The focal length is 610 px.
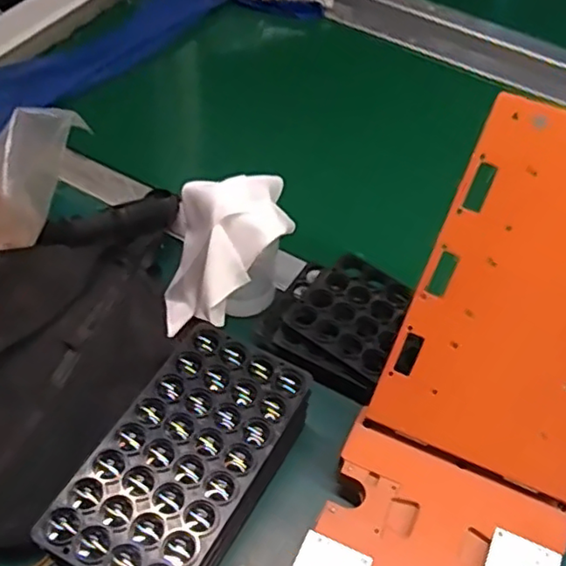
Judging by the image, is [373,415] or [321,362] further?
[321,362]

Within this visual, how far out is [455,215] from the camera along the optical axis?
0.42m

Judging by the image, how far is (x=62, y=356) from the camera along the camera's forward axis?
1.620 feet

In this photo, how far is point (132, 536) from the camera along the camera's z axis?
352 millimetres

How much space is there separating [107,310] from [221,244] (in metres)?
0.12

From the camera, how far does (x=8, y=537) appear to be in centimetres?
40.5

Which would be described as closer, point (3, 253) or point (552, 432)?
point (552, 432)

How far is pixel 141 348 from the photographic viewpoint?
51.0 cm

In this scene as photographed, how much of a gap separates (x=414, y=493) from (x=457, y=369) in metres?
0.09

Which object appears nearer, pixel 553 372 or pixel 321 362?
pixel 553 372

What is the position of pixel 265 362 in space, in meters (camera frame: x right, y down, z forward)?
(-0.014, 0.062, 0.448)

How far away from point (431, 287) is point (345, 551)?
19.2 cm

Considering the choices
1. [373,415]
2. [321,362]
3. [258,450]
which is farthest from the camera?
[321,362]

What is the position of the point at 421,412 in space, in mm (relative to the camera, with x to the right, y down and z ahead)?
(100, 97, 431)

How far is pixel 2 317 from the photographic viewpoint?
50.6 cm

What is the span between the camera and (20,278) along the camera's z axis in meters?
0.53

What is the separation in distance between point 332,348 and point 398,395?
0.08 m

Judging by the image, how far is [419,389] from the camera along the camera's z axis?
17.00 inches

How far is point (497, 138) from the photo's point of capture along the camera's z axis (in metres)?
0.41

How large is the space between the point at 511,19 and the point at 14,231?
1038 millimetres

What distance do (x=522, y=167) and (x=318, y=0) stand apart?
1.890ft

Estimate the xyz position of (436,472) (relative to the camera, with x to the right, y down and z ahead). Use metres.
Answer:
(0.114, 0.142, 0.431)

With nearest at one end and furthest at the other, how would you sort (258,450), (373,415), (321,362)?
(258,450)
(373,415)
(321,362)
